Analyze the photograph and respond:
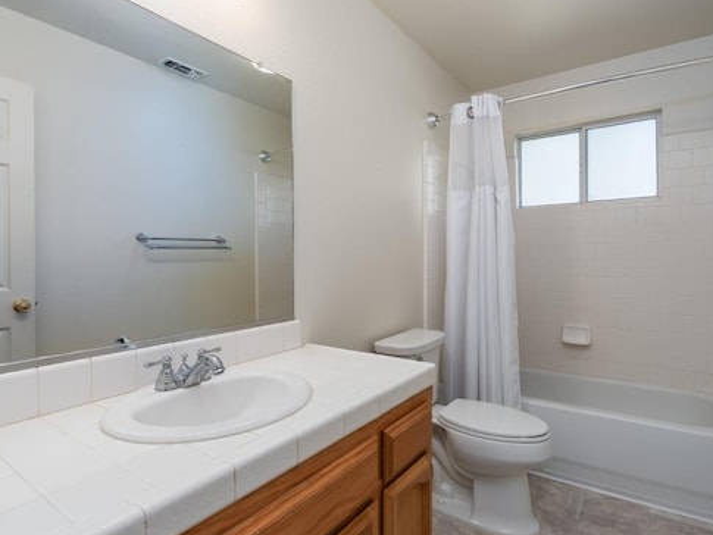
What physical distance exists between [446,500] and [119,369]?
164 centimetres

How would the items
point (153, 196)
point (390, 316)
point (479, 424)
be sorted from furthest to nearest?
point (390, 316) > point (479, 424) > point (153, 196)

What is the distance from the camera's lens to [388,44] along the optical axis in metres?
2.11

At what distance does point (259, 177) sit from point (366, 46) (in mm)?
994

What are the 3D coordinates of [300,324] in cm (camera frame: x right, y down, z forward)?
(-22, 22, 154)

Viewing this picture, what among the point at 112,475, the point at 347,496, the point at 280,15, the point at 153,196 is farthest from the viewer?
the point at 280,15

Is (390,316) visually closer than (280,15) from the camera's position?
No

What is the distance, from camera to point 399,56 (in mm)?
2199

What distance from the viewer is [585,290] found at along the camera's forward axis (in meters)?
2.73

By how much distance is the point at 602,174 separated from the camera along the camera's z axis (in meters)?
2.77

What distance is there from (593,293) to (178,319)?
259cm

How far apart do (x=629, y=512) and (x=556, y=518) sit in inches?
14.2

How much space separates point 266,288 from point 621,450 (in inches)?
74.9

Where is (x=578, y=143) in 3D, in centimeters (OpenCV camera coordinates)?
(153, -86, 284)

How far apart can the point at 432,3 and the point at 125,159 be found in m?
1.70

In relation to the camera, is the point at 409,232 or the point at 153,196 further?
the point at 409,232

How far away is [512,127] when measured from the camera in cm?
297

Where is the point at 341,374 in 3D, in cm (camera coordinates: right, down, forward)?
(-4, 31, 117)

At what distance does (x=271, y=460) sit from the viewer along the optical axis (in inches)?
27.7

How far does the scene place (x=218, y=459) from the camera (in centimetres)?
66

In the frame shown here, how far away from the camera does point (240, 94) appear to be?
4.43ft

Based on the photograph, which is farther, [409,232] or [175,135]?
[409,232]

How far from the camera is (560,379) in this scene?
9.09ft
